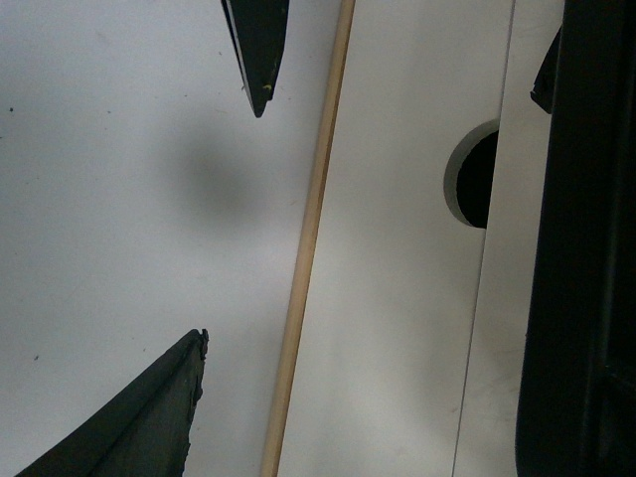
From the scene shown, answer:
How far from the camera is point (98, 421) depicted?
0.071 meters

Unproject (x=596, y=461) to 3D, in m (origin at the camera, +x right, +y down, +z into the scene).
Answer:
(0.056, 0.044, 0.079)

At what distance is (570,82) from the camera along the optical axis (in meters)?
0.082

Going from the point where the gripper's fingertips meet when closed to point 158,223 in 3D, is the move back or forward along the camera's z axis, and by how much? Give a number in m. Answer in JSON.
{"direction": "forward", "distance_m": 0.100}

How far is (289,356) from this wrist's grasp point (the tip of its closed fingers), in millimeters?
148

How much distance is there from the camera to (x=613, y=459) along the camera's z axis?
0.077 metres

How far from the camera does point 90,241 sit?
0.603 feet

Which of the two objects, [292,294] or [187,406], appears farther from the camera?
[292,294]

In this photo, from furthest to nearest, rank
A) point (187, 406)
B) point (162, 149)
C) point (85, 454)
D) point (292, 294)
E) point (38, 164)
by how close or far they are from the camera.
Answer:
point (292, 294), point (162, 149), point (38, 164), point (187, 406), point (85, 454)

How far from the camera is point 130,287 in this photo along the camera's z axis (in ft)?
0.636

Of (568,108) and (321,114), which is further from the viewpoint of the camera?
(321,114)

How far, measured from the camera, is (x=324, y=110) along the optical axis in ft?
0.820

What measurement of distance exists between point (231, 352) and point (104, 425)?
0.154m

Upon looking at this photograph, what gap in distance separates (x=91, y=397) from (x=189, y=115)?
14.7 cm

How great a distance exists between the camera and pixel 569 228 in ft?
0.257

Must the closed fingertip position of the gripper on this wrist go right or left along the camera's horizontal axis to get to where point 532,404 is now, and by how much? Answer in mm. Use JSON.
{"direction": "right", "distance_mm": 35}

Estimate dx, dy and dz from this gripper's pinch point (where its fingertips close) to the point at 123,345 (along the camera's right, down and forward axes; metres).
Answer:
(-0.103, 0.027, 0.092)

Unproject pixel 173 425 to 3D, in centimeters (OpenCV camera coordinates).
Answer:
(-3.1, 3.9, 8.4)

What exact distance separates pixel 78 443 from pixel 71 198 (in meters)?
0.145

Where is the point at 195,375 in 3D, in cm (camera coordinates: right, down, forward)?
(-3.0, 3.2, 9.6)

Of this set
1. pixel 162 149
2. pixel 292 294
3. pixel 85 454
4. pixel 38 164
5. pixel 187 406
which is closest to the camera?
pixel 85 454

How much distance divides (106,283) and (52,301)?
23 millimetres

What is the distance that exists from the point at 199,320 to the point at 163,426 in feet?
0.442

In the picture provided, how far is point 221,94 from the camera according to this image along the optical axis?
0.216 m

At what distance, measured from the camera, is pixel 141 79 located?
194 millimetres

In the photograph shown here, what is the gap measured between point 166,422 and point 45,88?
0.545 ft

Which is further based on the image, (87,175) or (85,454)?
(87,175)
